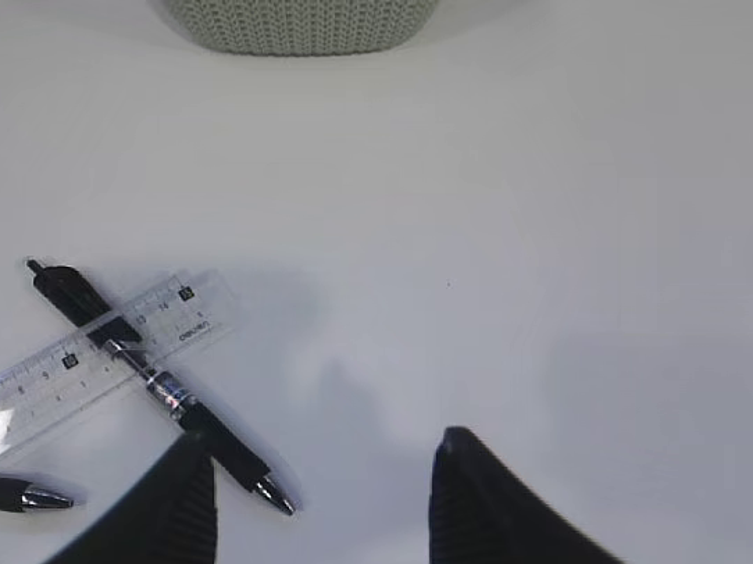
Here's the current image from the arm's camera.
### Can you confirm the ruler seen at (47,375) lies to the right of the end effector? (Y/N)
N

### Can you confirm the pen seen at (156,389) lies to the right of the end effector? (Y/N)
N

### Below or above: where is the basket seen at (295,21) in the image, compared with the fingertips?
The basket seen at (295,21) appears above the fingertips in the image.

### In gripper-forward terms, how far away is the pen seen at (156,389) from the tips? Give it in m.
It's 0.122 meters.

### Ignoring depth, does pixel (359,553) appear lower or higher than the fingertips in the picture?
Pixel (359,553) is lower in the picture.

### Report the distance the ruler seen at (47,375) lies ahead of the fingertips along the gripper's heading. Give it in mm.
Estimated 126 millimeters.

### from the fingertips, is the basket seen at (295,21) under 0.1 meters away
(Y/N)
N

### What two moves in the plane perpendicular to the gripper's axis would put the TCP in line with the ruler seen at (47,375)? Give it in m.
To line the gripper up with the ruler seen at (47,375) in its own frame, it should move 0.100 meters to the left and 0.056 meters down.

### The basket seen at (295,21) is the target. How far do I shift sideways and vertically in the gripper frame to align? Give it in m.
It's 0.006 meters to the left and 0.063 meters up.

